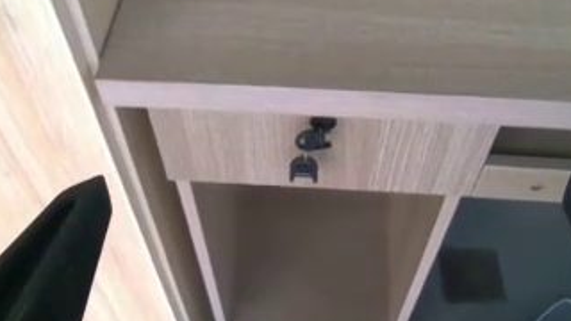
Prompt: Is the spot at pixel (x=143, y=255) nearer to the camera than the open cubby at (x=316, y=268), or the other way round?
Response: spot at pixel (x=143, y=255)

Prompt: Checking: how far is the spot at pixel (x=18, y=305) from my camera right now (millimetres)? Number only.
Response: 90

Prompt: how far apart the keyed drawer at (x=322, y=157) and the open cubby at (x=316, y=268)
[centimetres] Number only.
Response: 51.6

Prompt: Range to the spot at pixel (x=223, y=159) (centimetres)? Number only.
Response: 53.0

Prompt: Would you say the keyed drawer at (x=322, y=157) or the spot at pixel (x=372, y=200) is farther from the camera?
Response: spot at pixel (x=372, y=200)

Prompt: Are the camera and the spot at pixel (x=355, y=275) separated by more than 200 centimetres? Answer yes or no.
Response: no

